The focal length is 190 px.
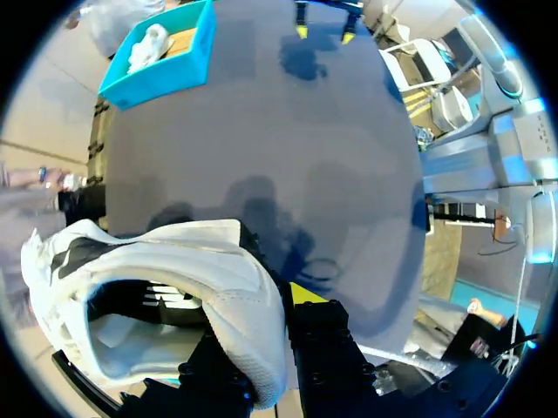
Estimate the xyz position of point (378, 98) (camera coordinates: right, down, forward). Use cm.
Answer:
(31.8, -36.0, 43.3)

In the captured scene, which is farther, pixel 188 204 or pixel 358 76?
pixel 358 76

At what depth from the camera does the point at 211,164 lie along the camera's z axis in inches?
15.57

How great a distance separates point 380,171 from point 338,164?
5.10 inches

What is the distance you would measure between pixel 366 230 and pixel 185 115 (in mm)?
555

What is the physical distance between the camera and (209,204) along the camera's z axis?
0.40 m

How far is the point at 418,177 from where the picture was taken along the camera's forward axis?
0.45 meters

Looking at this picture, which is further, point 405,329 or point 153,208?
point 405,329

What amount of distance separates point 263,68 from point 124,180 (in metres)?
0.50

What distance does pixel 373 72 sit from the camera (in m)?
0.43

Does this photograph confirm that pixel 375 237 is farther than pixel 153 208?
Yes

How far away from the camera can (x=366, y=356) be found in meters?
0.45

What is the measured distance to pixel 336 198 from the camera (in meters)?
0.42

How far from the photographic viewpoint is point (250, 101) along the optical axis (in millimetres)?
400

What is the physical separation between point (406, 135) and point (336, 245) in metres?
0.42

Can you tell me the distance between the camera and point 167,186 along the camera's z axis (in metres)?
0.39

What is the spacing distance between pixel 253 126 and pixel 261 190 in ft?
0.51

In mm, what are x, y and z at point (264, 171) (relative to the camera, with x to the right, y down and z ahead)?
(-29, -92, 407)

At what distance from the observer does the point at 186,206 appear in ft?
1.29

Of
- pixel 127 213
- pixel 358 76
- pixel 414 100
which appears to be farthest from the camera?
pixel 414 100

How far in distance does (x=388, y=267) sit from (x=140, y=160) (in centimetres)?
74.4

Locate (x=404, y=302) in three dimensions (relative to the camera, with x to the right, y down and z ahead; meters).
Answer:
(0.422, 0.299, 0.454)

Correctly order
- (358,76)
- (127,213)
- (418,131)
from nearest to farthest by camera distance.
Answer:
1. (127,213)
2. (358,76)
3. (418,131)
